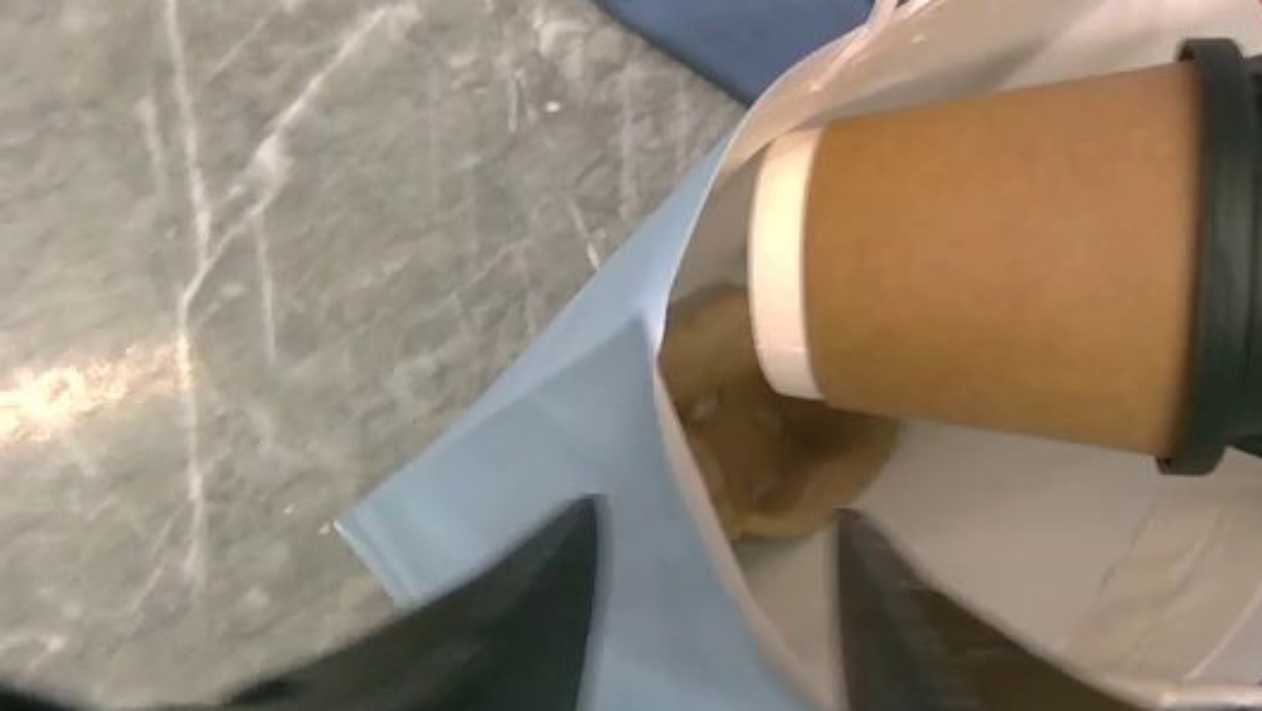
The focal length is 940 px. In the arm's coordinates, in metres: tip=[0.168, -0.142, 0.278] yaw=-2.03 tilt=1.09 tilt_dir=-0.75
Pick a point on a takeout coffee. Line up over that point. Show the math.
Takeout coffee: pixel (1077, 261)
Where the gripper would land: (426, 525)
Offset right in the image ≈ 0.061 m
Offset up in the image ≈ 0.048 m
Image right, in the arm's axes = (cos(yaw), sin(yaw)) = (cos(-2.03), sin(-2.03)) = (-0.443, -0.896)
Image up, in the arm's axes = (-sin(yaw), cos(yaw)) = (0.896, -0.443)
Move = offset right × image right + offset up × image up = 0.061 × (-0.443, -0.896) + 0.048 × (0.896, -0.443) = (0.016, -0.076) m
New position = tip + move = (0.168, -0.142) + (0.016, -0.076) = (0.184, -0.218) m
Distance to move = √(0.016² + (-0.076)²) = 0.078 m
Lined up before the move (within 0.02 m)? 0.078 ≥ 0.02, so no
